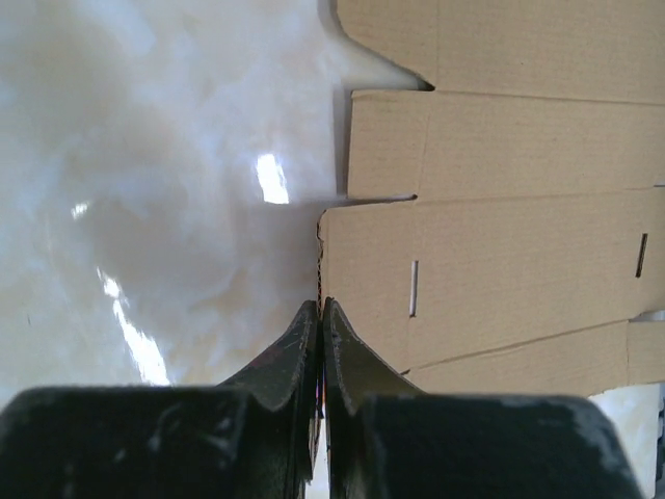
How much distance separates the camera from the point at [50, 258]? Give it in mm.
Approximately 146 millimetres.

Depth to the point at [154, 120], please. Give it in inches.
Around 5.8 inches.

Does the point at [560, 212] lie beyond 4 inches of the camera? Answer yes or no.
yes

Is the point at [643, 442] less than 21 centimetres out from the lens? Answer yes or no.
no

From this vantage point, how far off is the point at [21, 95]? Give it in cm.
Close to 13.3 centimetres.

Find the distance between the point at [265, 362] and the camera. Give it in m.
Roughly 0.089 metres from the viewpoint.

